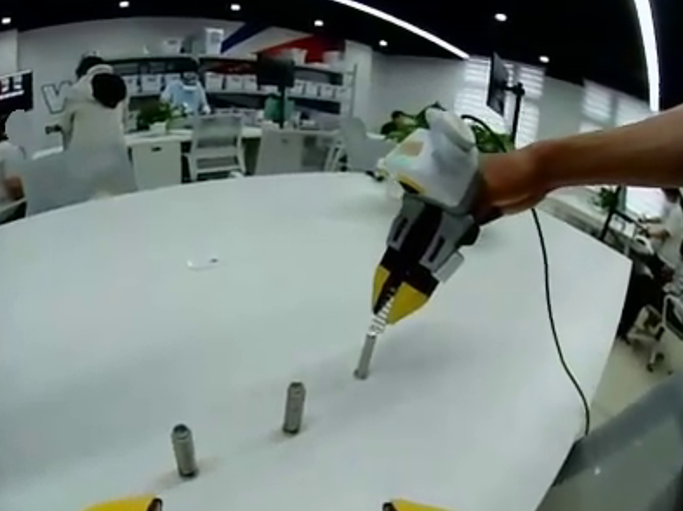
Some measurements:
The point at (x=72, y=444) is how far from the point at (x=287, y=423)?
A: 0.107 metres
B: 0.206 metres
B: 0.206 metres
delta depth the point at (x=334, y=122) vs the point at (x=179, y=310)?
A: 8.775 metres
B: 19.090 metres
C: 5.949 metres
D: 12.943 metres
C: 5.949 metres
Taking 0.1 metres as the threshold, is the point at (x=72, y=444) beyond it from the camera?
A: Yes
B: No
A: Yes
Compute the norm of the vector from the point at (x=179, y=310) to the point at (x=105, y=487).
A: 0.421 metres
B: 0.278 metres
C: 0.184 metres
B: 0.278 metres
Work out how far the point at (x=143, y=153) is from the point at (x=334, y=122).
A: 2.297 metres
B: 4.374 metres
B: 4.374 metres
